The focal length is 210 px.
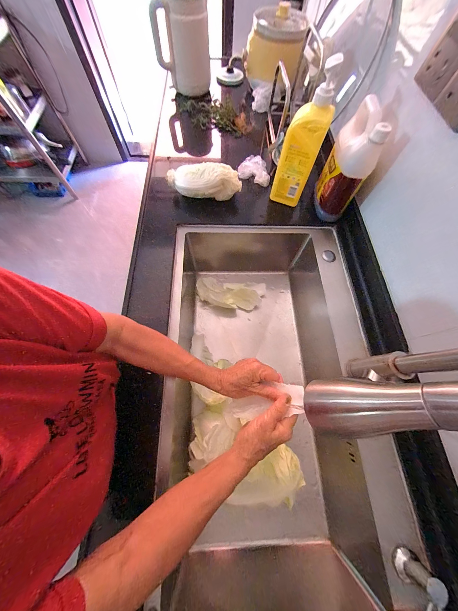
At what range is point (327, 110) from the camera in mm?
414

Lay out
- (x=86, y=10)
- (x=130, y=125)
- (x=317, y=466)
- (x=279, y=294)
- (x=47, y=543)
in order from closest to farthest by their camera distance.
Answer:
(x=47, y=543) → (x=317, y=466) → (x=279, y=294) → (x=86, y=10) → (x=130, y=125)

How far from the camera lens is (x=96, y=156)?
5.943 feet

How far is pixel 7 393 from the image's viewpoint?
0.176m

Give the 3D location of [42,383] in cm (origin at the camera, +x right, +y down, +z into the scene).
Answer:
(-18.5, 7.7, 20.5)

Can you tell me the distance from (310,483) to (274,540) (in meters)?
0.143

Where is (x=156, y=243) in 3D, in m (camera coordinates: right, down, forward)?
(-0.194, -0.167, 0.554)

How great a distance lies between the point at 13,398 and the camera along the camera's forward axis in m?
0.180

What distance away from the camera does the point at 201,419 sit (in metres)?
0.542

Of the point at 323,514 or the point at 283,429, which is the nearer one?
the point at 283,429

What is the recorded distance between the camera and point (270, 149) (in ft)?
2.072

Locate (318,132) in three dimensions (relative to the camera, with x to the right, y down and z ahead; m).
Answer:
(0.191, -0.368, 0.440)

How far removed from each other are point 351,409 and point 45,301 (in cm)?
31.9

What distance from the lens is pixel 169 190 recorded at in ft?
1.924

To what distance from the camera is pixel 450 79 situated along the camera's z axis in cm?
33.5

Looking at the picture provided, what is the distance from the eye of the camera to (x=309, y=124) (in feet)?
1.420

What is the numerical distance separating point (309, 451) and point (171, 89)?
4.430 feet

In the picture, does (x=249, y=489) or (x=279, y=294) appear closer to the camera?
(x=249, y=489)

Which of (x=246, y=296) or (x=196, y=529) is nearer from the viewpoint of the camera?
(x=196, y=529)

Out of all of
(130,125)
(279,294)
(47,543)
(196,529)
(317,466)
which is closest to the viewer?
(47,543)

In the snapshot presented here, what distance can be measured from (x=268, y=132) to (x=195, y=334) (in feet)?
2.835

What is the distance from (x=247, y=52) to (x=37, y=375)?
1230mm
